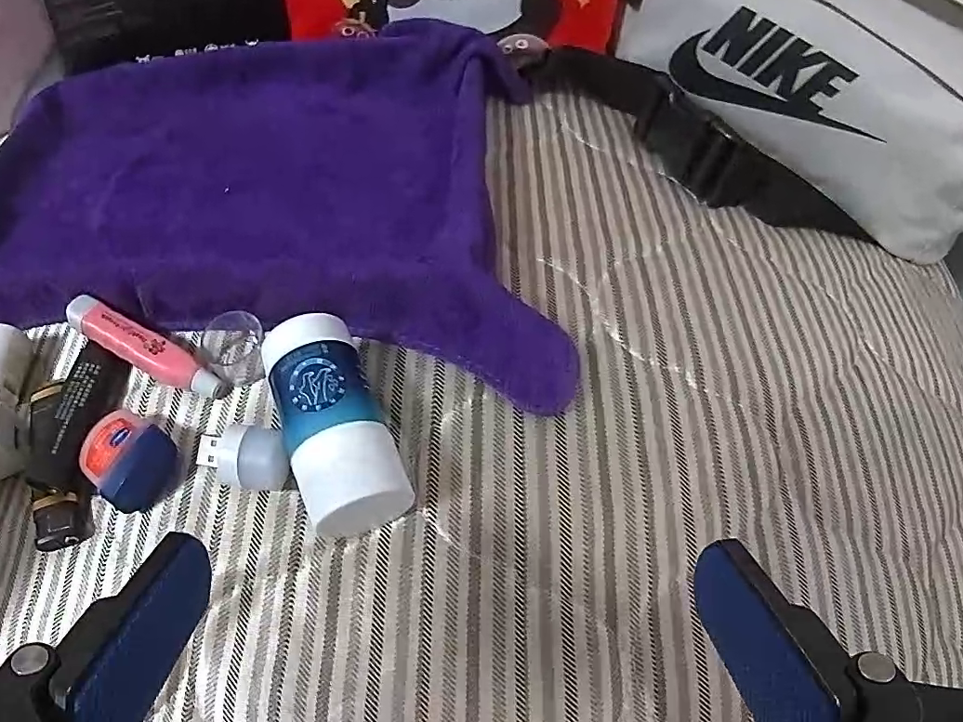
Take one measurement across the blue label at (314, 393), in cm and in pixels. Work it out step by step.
Physical span ~ 3.2 cm
Opposite edges: (277, 406), (364, 376)
Apparent span = sqrt((364 - 277)**2 + (406 - 376)**2) = 92 px
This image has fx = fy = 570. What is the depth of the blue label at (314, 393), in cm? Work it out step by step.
Distance = focal length * physical span / apparent span = 570 * 3.2 / 92 = 19.8 cm
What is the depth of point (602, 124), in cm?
33.3
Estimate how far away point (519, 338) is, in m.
0.211
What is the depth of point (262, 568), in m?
0.188
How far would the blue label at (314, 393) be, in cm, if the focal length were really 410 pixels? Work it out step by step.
Distance = focal length * physical span / apparent span = 410 * 3.2 / 92 = 14.3 cm
